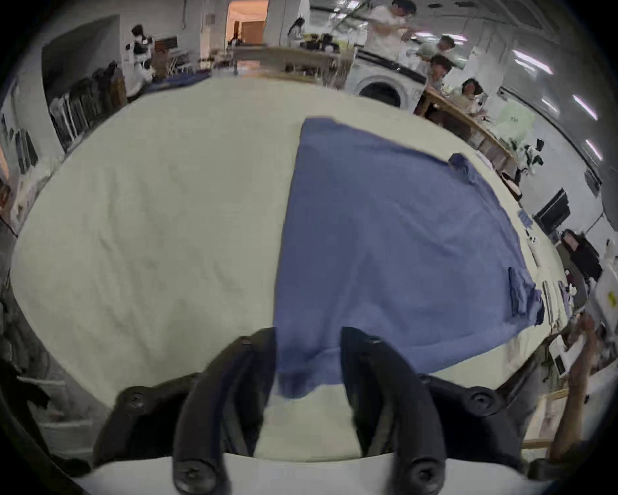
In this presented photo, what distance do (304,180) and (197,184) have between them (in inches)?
5.62

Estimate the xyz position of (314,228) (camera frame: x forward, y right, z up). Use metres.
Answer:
(0.210, 0.007, 0.021)

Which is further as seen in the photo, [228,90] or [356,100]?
[356,100]

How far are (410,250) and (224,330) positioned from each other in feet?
0.746

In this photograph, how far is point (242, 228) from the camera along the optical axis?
192mm

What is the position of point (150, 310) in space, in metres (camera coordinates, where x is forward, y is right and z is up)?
(0.131, -0.150, -0.060)

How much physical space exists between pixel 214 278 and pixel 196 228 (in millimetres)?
62

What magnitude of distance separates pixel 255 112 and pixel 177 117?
0.188 m

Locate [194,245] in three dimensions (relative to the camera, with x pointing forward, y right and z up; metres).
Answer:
(0.171, -0.118, 0.002)

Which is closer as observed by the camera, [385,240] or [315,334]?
[315,334]

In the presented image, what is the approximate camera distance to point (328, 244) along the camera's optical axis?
0.667 ft

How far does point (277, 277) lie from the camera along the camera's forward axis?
17.5cm

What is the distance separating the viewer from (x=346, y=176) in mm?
267

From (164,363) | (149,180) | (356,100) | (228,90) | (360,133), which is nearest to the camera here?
(164,363)

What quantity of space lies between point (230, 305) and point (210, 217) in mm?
100

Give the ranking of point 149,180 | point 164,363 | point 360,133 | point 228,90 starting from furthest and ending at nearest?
point 228,90, point 360,133, point 149,180, point 164,363

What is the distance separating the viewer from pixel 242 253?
0.178 metres

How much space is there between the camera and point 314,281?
0.590 feet

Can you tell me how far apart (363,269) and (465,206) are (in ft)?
1.115

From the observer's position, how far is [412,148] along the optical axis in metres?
0.365

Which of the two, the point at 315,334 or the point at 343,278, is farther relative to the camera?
the point at 343,278

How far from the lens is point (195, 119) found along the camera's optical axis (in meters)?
0.296

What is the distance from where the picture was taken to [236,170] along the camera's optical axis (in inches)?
9.11
